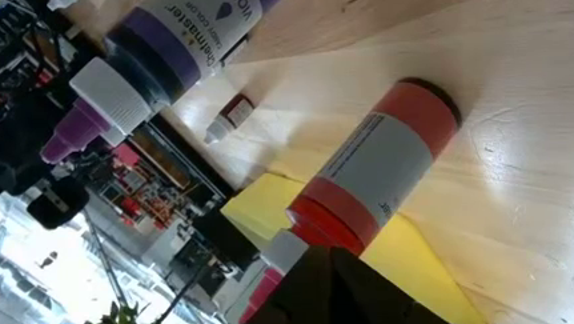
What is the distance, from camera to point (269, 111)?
349mm

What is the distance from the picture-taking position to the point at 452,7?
159mm

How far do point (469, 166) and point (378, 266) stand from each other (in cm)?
11.4

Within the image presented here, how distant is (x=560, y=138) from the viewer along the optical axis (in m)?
0.164

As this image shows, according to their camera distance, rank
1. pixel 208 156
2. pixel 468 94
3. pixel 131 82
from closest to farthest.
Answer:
1. pixel 131 82
2. pixel 468 94
3. pixel 208 156

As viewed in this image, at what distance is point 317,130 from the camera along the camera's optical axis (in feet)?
1.030

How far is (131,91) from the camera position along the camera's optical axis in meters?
0.161

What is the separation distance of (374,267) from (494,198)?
0.108 metres

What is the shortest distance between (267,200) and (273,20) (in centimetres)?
24.0

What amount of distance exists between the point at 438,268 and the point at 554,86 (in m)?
0.210

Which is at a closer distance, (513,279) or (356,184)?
(356,184)

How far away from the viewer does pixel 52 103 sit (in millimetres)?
618

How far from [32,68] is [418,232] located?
1.891 ft

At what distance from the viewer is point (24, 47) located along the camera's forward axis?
0.609m

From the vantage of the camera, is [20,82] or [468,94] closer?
[468,94]

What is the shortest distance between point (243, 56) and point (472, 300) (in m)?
0.268

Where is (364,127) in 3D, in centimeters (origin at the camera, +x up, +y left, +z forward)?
(1.5, -3.4, 18.8)

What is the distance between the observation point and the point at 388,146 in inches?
6.99

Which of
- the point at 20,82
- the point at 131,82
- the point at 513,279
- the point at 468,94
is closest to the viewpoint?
the point at 131,82

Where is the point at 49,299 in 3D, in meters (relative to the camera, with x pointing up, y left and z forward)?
(-0.988, 1.705, 3.046)

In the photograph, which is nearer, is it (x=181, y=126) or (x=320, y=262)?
(x=320, y=262)

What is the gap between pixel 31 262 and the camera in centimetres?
297.4

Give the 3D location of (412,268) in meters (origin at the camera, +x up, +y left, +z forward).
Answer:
(-0.078, -0.092, 0.309)
